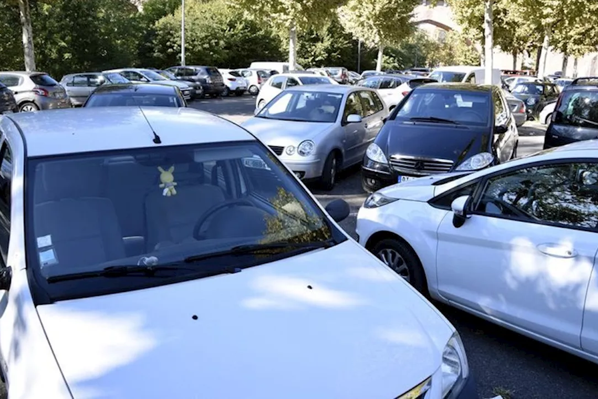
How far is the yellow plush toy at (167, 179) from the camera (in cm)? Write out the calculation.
Opposite edges: (167, 168), (169, 196)
Real span ≈ 15.1 cm
Span in pixels = sqrt((169 - 167)^2 + (196 - 168)^2) = 28 px
Focal length ≈ 550 px
Depth = focal length * real span / span in pixels = 550 * 15.1 / 28 = 296.6 cm
